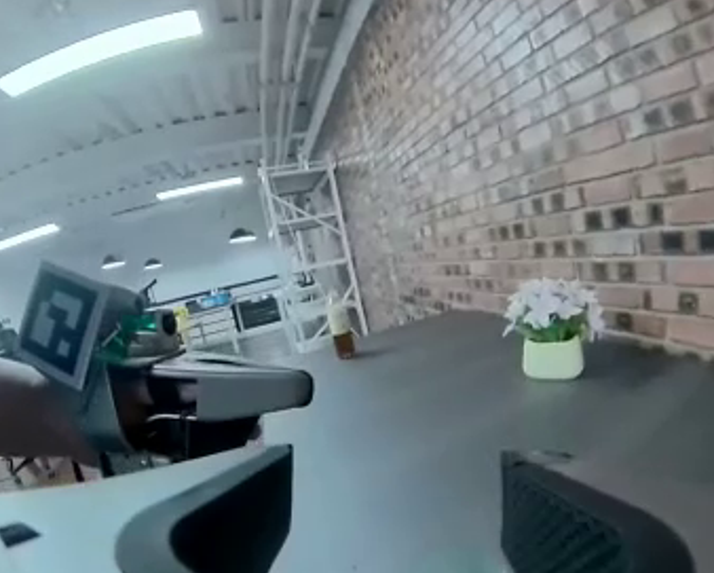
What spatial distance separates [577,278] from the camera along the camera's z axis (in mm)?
685

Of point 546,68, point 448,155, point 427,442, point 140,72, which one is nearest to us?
point 427,442

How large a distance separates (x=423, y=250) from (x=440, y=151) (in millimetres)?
478

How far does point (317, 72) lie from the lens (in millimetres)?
2609

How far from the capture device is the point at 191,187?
3.871 m

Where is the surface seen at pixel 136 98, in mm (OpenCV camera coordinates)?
(-2070, -1721, 2446)

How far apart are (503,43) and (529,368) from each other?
0.855 metres

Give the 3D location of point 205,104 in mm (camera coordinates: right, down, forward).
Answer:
(-1601, -1878, 2966)

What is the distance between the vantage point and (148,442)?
0.582 ft

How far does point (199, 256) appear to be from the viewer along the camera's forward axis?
436.5cm

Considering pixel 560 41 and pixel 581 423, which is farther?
pixel 560 41

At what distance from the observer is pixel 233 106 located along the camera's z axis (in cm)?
316.5

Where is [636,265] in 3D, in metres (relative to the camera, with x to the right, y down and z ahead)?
(0.583, -0.048, 0.523)

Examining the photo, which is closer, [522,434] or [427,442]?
[522,434]

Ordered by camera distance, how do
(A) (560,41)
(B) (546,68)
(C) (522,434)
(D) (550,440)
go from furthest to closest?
(B) (546,68), (A) (560,41), (C) (522,434), (D) (550,440)

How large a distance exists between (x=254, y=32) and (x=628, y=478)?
286.9 cm

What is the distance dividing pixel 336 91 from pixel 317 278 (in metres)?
2.224

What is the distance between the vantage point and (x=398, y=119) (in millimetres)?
1396

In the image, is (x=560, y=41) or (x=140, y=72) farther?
(x=140, y=72)

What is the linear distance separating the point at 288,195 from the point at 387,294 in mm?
1793

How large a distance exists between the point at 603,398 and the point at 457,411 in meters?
0.259

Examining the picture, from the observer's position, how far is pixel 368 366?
87.0cm

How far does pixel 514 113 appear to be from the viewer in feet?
2.463
